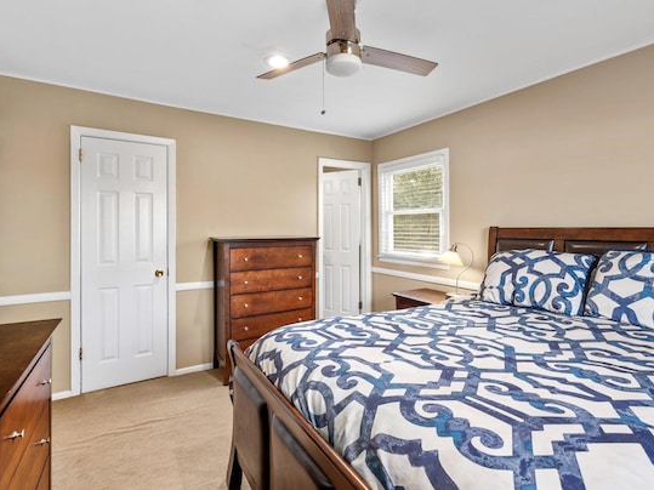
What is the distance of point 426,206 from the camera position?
3.93 metres

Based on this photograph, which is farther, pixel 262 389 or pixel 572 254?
pixel 572 254

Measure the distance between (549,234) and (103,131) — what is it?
3.68m

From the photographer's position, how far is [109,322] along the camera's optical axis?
10.7ft

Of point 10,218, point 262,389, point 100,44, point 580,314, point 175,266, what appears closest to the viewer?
point 262,389

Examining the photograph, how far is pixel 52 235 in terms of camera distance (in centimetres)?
305

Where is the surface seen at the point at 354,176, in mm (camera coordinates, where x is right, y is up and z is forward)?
(358, 857, 4617)

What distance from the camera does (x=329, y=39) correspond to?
181cm

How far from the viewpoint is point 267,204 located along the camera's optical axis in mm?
4023

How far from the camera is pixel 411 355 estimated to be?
4.73 ft

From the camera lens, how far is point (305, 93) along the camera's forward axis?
3177 millimetres

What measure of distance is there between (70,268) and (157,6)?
85.7 inches

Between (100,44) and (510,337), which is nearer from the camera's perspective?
(510,337)

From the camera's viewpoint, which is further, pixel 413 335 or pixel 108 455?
pixel 108 455

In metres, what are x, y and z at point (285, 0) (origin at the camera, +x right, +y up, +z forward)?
(-0.21, 1.25, 1.90)

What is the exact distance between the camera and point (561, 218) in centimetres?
268

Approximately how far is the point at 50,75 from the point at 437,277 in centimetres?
371

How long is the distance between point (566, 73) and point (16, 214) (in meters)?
4.24

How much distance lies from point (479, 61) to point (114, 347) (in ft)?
12.1

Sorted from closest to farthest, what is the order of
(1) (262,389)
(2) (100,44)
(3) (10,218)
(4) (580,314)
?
(1) (262,389), (4) (580,314), (2) (100,44), (3) (10,218)

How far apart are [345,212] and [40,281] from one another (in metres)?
3.07

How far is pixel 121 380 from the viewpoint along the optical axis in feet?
10.9

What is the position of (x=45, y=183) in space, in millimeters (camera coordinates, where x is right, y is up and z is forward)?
(-2213, 482, 3030)
